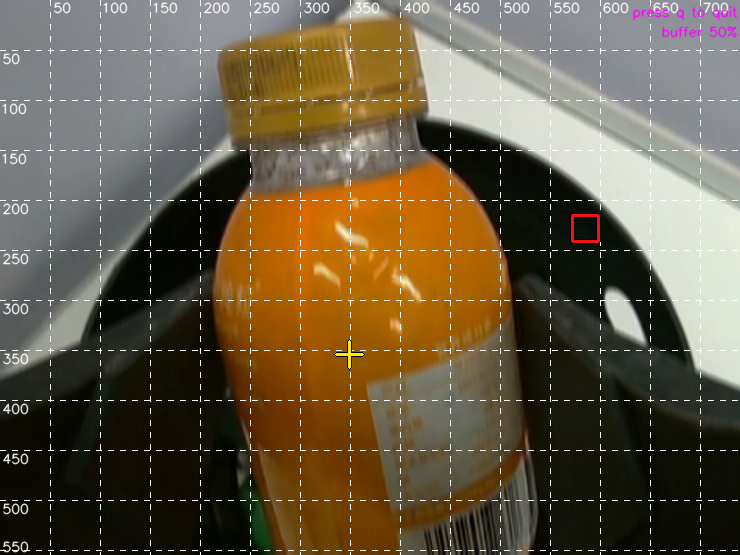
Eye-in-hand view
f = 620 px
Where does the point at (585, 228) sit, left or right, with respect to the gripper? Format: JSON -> {"answer": "right"}
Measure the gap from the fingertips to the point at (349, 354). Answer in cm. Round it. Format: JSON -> {"answer_cm": 5}
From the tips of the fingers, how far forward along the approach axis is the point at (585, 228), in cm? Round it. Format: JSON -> {"answer_cm": 6}
